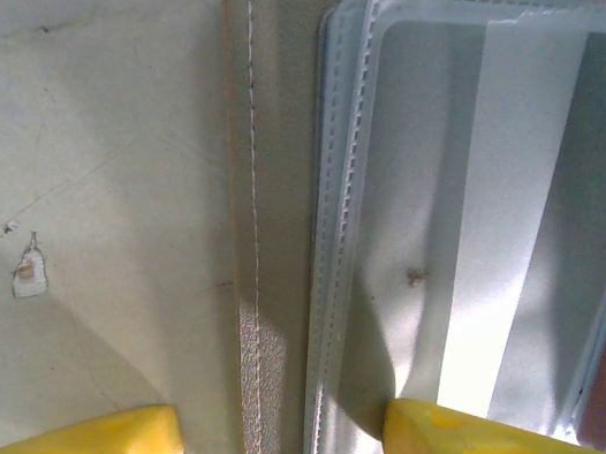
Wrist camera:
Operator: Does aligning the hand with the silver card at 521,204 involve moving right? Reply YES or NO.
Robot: YES
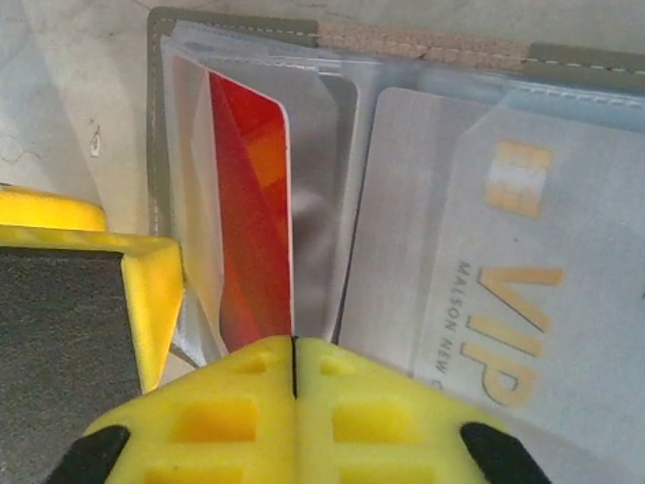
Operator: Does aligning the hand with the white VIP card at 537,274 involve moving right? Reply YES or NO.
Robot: YES
